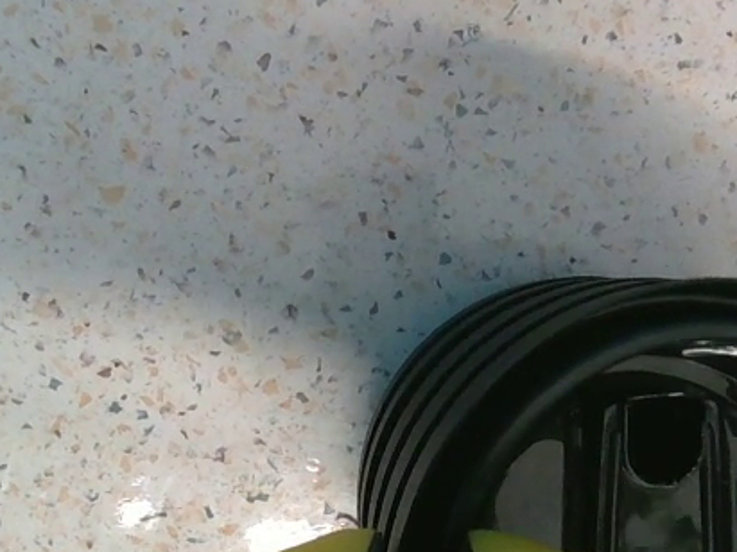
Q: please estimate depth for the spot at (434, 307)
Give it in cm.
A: approximately 15.6 cm
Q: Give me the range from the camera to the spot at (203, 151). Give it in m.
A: approximately 0.153 m
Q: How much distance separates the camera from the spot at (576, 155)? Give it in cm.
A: approximately 15.3 cm
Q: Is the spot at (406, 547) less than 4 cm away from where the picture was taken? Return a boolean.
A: false
